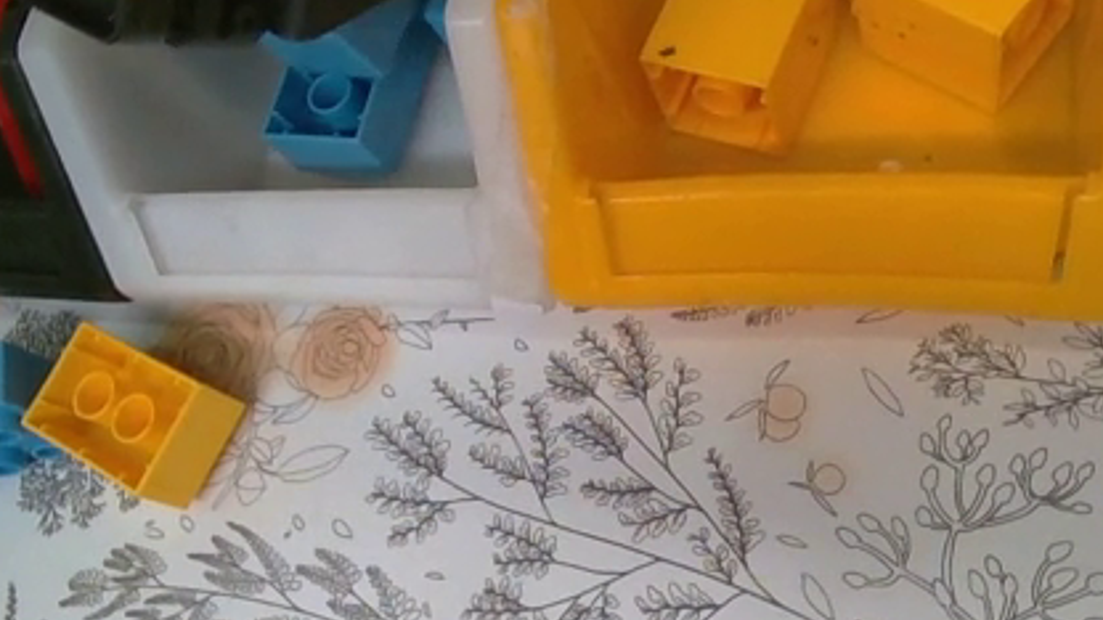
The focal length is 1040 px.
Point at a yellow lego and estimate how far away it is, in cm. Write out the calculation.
Pixel: (125, 414)
Edge pixels: (103, 472), (164, 363)
Apparent size = √((164 - 103)² + (472 - 363)²) = 125 px
Real size ≈ 3.1 cm
Depth = focal length · real size / apparent size = 1040 · 3.1 / 125 = 25.8 cm
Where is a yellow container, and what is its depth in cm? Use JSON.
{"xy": [910, 197], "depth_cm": 19.6}
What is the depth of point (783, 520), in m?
0.23
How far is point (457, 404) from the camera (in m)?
0.26
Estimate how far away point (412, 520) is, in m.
0.26
